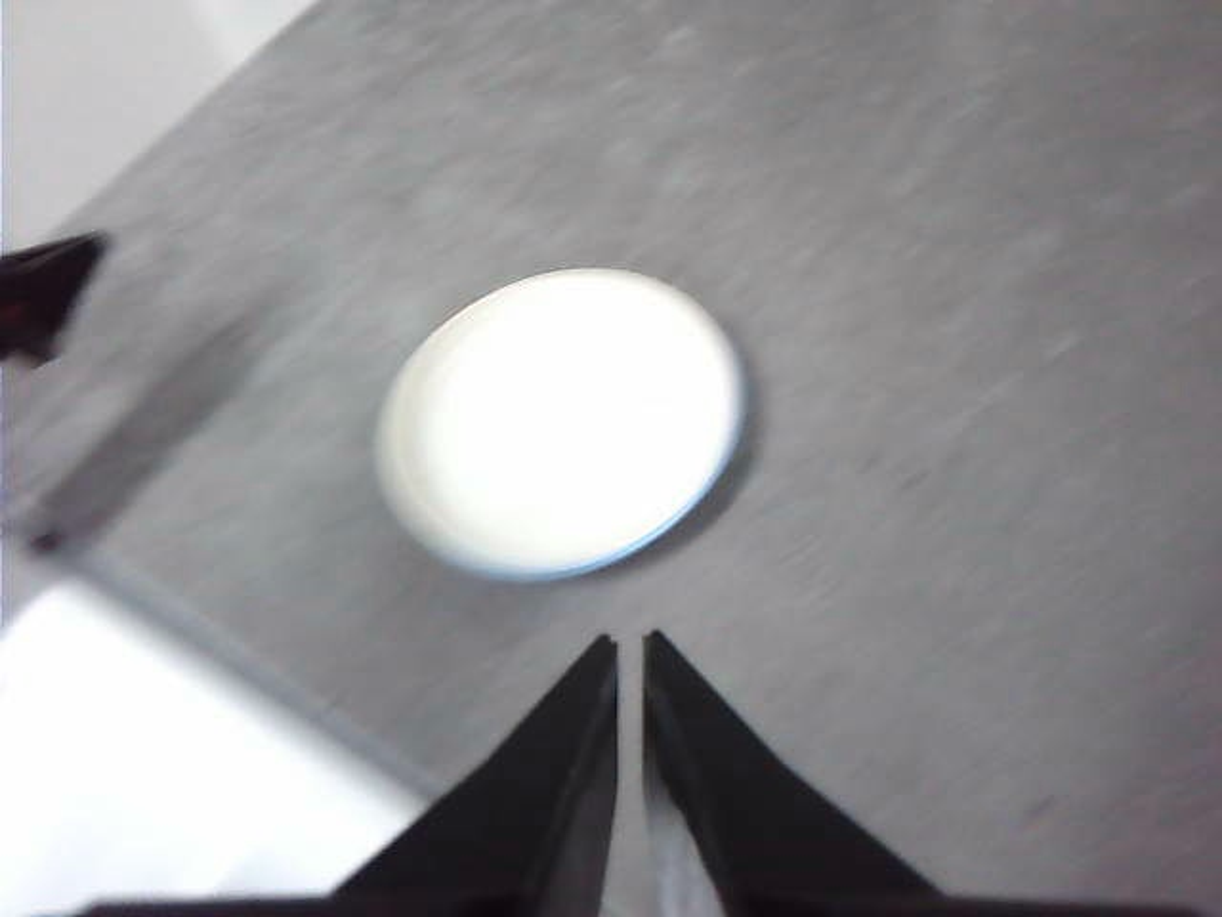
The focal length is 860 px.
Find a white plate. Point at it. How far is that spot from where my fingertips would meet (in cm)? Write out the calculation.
Where the fingertips would meet: pixel (633, 662), depth ≈ 12.3 cm
White plate: pixel (558, 425), depth ≈ 51.8 cm
Forward = object depth − fingertip depth = 51.8 − 12.3 = 39.5 cm
Right of the fingertips ≈ -4.2 cm
Down from the fingertips ≈ -4.8 cm
Total distance = √(forward² + right² + down²) = √(39.5² + (-4.2)² + (-4.8)²) = 40.0 cm
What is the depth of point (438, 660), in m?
0.462
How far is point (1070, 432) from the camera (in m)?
0.457
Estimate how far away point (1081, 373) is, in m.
0.475
